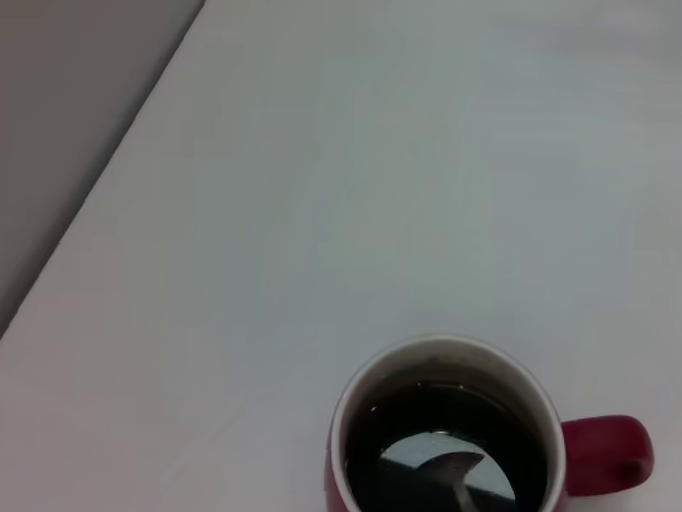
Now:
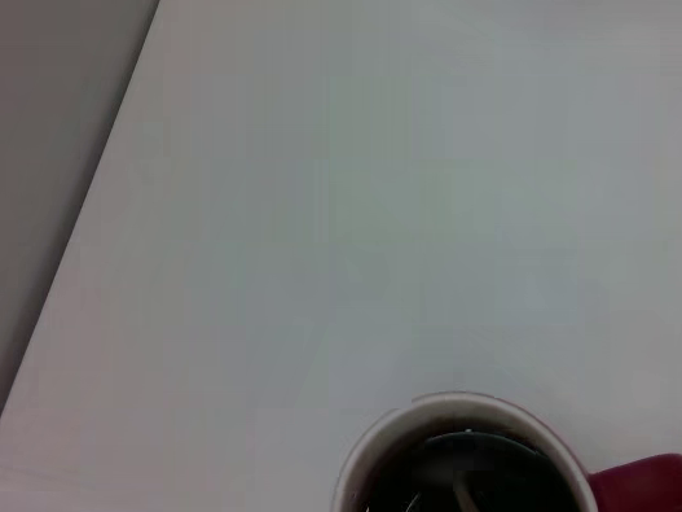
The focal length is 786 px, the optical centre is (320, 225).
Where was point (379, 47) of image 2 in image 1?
[409, 56]
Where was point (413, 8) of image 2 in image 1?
[444, 28]
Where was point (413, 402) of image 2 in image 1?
[418, 337]
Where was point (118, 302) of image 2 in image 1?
[138, 238]
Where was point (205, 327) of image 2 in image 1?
[217, 272]
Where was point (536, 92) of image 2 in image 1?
[543, 118]
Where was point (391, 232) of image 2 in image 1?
[398, 216]
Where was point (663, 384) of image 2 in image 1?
[619, 378]
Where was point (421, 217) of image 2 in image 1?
[427, 207]
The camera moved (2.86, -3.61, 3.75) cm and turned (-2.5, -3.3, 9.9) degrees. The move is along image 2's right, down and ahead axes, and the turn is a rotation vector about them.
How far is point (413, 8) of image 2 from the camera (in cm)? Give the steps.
In image 1: (444, 28)
Lens distortion: small
Without the rotation = (444, 28) rotated by (2.5, 3.3, -9.9) degrees = (453, -34)
Disparity in y = -34 - 8 = -42 px
Pixels from centre = -34 - 225 = -259 px
Depth = (focal length * move down - pixels from centre * move ahead) / disparity = (786 * (-3.61) - (-259) * 3.75) / (-42) = (-2837.46 - (-971.25)) / (-42) = -1866.21 / (-42) = 44.4 cm
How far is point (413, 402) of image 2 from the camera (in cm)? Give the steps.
In image 1: (418, 337)
Lens distortion: small
Without the rotation = (418, 337) rotated by (2.5, 3.3, -9.9) degrees = (479, 281)
Disparity in y = 281 - 402 = -121 px
Pixels from centre = 281 - 225 = 56 px
Depth = (focal length * move down - pixels from centre * move ahead) / disparity = (786 * (-3.61) - 56 * 3.75) / (-121) = (-2837.46 - 210) / (-121) = -3047.46 / (-121) = 25.2 cm
